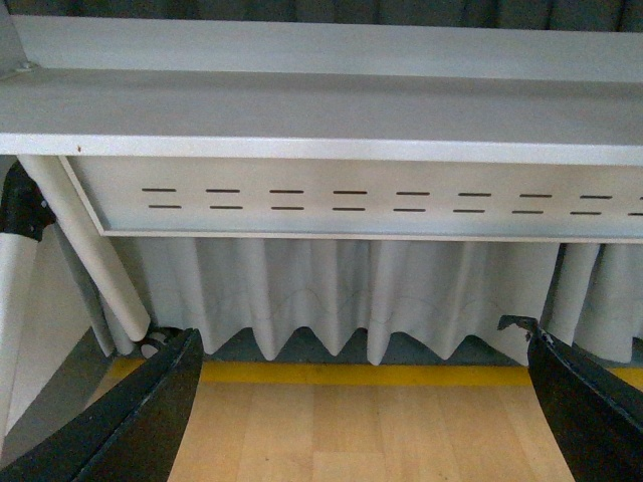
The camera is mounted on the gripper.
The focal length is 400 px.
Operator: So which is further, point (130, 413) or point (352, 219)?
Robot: Point (352, 219)
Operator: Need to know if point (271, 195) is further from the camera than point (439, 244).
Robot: No
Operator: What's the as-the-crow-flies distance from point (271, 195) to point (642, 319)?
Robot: 73.9 cm
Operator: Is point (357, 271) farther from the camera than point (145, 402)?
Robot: Yes
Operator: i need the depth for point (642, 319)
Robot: 75.4 cm
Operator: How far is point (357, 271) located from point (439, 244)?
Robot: 16.1 cm
